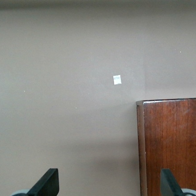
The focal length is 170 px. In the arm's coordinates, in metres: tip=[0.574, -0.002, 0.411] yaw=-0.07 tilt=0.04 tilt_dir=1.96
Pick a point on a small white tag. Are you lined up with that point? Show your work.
Small white tag: at (117, 79)
Spot straight below the gripper: (120, 121)
Error right in the image: about -0.007 m
Error up in the image: about 0.139 m
Image right, in the arm's axes = (cos(yaw), sin(yaw)) = (cos(-0.07), sin(-0.07)) = (0.998, -0.070)
Image up, in the arm's axes = (-sin(yaw), cos(yaw)) = (0.070, 0.998)
Move = error right * image right + error up * image up = -0.007 * (0.998, -0.070) + 0.139 * (0.070, 0.998) = (0.003, 0.139) m
Target = tip + move = (0.574, -0.002) + (0.003, 0.139) = (0.577, 0.137) m
Distance to move = sqrt(0.003^2 + 0.139^2) = 0.139 m
Lined up (within 0.02 m)? 0.139 >= 0.02, so no
